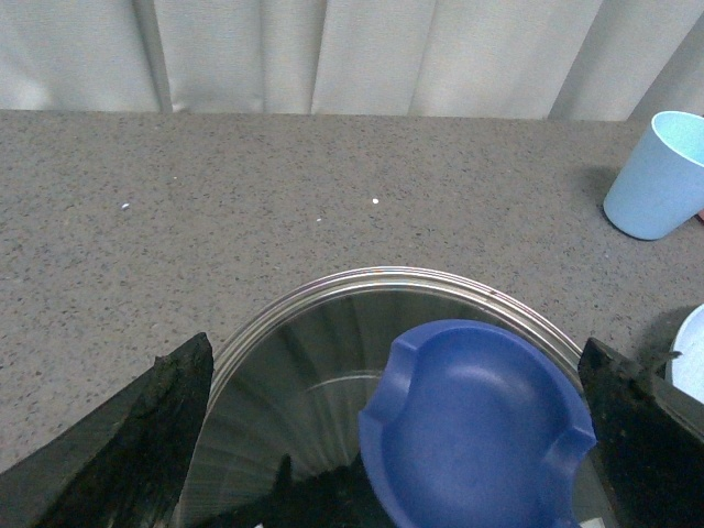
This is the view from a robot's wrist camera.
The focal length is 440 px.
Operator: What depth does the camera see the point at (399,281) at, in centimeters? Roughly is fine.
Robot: Depth: 19 cm.
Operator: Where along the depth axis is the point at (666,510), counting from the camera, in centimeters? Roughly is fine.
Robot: It's 8 cm away.
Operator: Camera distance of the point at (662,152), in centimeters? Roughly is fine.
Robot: 32 cm from the camera.
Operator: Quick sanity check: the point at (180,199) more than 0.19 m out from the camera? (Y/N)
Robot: Y
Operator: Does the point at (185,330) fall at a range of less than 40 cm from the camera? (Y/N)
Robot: Y
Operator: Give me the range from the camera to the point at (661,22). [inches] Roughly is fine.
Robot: Roughly 17 in.
